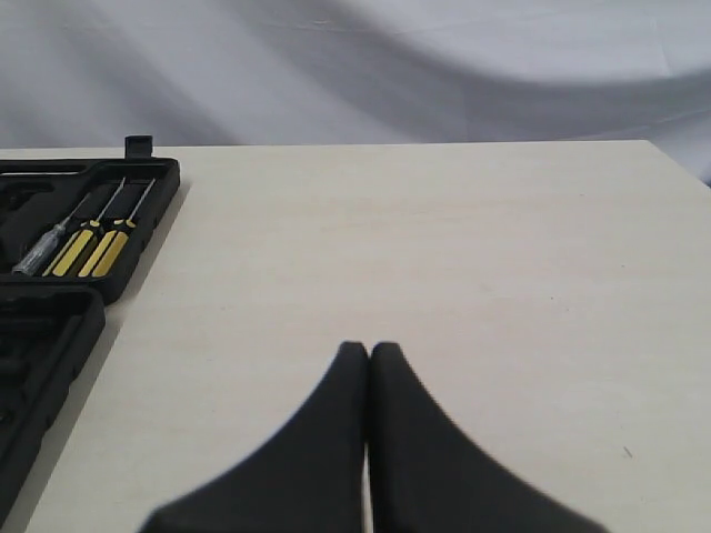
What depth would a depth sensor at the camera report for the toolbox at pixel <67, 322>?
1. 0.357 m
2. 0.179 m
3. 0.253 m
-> 1.
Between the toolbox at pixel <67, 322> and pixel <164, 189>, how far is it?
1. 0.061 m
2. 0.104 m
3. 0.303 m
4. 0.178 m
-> 4.
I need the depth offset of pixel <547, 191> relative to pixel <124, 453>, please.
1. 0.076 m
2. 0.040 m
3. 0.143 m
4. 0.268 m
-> 4.
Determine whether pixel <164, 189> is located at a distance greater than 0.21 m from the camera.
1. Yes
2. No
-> 1.
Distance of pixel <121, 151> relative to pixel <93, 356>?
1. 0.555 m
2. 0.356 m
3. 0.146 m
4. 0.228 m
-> 2.
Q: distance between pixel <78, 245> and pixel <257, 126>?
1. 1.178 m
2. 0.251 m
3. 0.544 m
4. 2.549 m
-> 3.
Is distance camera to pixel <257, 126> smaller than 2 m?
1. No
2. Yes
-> 2.
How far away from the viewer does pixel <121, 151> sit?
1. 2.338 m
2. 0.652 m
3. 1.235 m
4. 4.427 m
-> 2.
